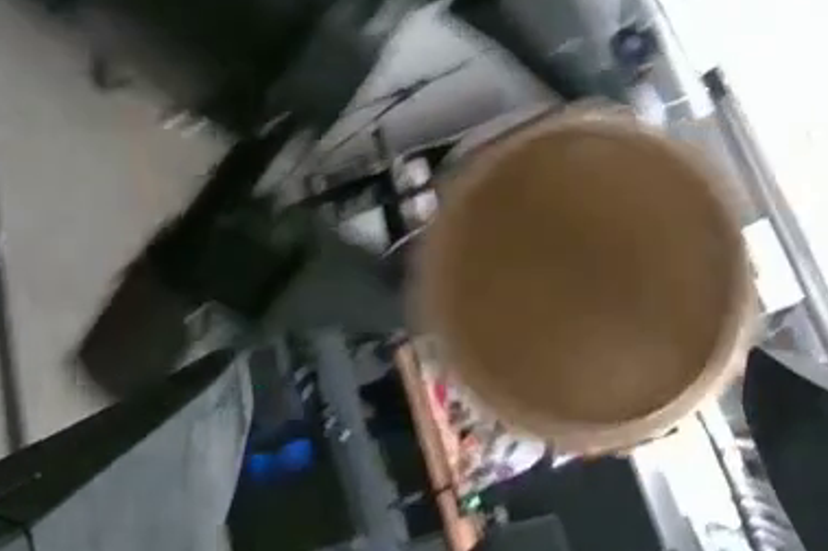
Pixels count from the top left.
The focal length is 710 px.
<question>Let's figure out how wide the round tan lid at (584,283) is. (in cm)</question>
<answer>5.8 cm</answer>
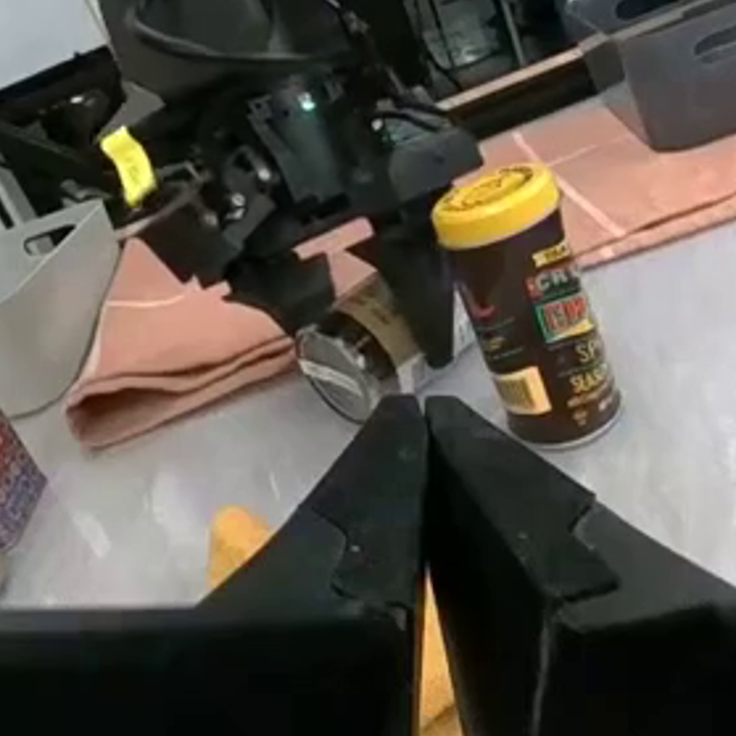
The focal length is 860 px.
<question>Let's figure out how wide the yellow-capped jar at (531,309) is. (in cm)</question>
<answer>4.6 cm</answer>
